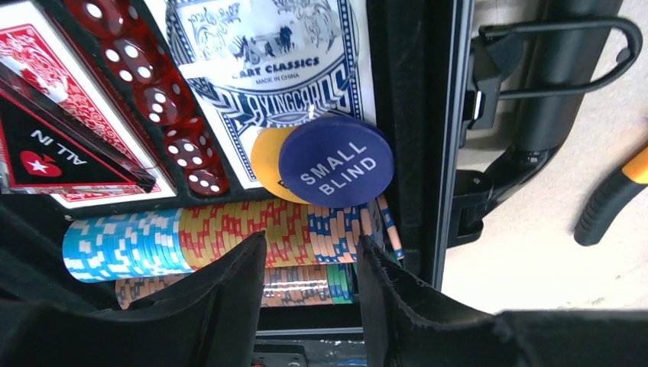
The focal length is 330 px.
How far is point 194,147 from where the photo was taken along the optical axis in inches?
5.53

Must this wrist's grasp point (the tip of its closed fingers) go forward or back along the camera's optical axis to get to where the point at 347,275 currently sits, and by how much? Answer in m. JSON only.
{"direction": "forward", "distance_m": 0.035}

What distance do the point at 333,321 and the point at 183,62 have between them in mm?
174

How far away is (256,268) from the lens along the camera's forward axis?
123 millimetres

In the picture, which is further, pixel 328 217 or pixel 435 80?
pixel 328 217

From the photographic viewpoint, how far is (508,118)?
0.497 feet

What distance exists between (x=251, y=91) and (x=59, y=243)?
0.147 m

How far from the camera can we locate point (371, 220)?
0.493ft

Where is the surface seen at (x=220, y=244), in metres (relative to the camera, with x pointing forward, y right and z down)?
(0.160, -0.053, 0.028)

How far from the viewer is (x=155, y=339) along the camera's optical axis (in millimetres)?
51

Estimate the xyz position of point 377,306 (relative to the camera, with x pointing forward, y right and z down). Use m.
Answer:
(0.091, 0.013, 0.034)

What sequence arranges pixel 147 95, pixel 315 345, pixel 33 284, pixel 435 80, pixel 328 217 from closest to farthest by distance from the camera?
pixel 435 80, pixel 147 95, pixel 328 217, pixel 33 284, pixel 315 345

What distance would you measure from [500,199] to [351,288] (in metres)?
0.096

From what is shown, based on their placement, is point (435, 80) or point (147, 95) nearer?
point (435, 80)

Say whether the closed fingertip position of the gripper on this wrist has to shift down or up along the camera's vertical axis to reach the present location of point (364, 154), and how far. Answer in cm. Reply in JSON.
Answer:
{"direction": "up", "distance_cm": 3.6}

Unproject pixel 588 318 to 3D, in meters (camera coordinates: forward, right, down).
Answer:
(0.033, 0.026, 0.013)

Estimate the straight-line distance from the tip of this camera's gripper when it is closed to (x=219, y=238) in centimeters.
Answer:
4.7

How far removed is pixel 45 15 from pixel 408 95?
11.8 centimetres

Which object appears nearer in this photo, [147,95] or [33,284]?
[147,95]

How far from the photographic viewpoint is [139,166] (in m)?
0.148

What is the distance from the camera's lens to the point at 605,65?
5.25 inches

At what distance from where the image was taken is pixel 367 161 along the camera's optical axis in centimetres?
13.0

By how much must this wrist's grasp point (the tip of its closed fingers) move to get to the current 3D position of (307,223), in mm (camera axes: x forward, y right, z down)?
(6, -2, -7)

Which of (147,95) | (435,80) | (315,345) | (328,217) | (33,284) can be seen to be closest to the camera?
(435,80)

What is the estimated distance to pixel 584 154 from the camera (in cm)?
16.7

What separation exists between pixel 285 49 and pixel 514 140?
4.13 inches

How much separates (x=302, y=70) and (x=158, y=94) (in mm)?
57
